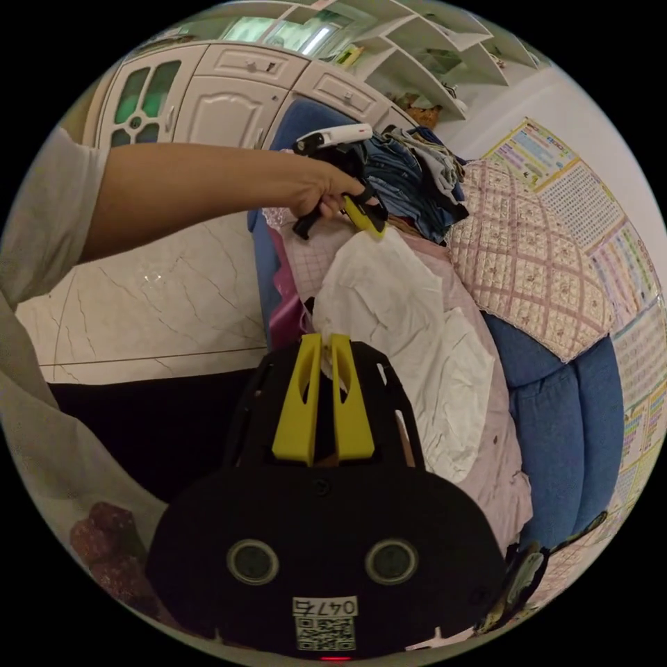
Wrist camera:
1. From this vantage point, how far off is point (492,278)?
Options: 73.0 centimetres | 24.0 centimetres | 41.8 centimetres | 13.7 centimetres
73.0 centimetres
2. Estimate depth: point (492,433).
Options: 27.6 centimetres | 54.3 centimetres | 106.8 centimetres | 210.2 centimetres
54.3 centimetres
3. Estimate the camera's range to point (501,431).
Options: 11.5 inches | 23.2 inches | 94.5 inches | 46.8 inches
23.2 inches
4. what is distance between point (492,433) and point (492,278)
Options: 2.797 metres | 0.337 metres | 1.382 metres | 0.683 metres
0.683 metres
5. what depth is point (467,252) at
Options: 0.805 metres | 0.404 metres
0.805 metres
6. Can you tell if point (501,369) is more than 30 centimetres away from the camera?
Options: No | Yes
Yes
